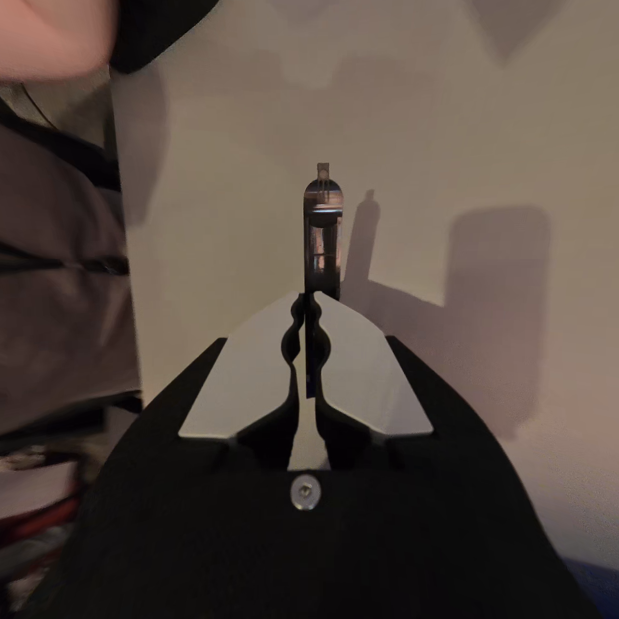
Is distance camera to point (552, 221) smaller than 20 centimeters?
Yes.

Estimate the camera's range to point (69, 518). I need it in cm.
135.4

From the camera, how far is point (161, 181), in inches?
10.7

